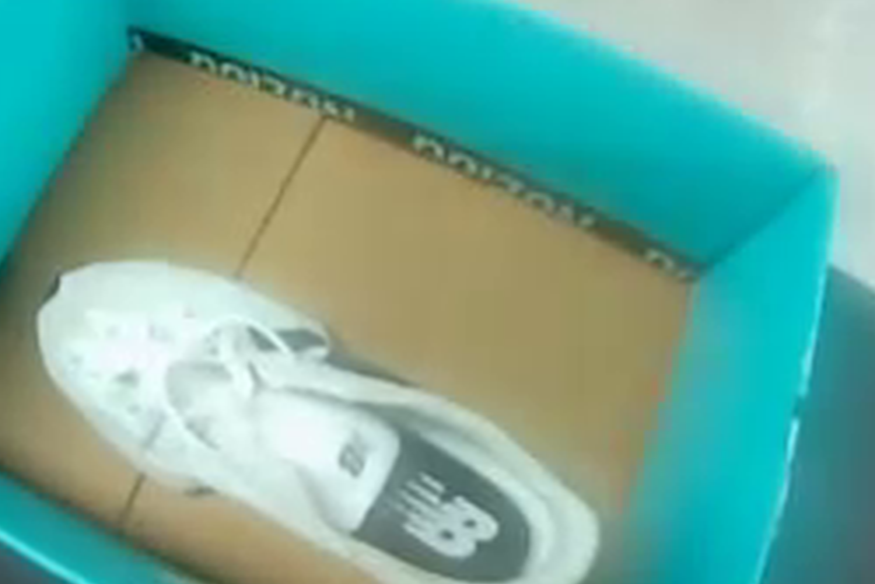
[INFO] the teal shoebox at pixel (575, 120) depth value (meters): 0.352
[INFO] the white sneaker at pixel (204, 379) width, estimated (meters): 0.074
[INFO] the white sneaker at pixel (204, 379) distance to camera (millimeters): 309
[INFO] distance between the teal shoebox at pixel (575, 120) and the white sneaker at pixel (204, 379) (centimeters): 21.7
